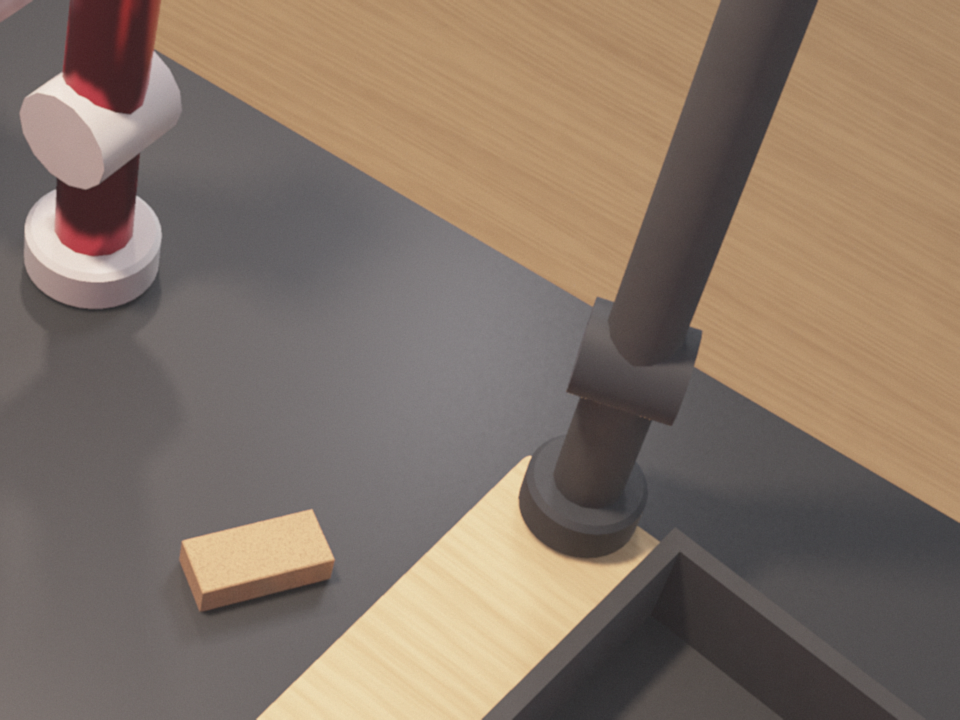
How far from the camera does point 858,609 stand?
136.2cm

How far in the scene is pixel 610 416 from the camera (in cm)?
125.8

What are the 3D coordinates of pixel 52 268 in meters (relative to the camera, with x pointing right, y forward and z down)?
(-0.282, 1.376, -0.060)

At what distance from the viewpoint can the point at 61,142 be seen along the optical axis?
4.261 ft

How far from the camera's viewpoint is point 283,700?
1239 millimetres

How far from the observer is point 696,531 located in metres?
1.378

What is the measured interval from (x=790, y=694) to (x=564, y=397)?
27.1 centimetres

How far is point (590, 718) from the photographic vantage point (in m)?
1.267

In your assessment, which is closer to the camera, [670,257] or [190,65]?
[670,257]

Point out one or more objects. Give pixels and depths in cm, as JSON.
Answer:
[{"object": "box", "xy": [256, 560], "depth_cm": 127.2}]

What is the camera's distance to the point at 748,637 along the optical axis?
1271 mm

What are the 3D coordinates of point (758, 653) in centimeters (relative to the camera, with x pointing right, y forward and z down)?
(17.0, 127.3, 17.9)

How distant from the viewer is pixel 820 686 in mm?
1251

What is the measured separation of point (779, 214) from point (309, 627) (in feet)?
5.690

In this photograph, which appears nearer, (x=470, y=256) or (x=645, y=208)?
(x=470, y=256)

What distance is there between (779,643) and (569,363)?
0.284 meters

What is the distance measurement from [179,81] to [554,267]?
123.4cm

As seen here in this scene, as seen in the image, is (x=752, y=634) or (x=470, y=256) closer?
(x=752, y=634)
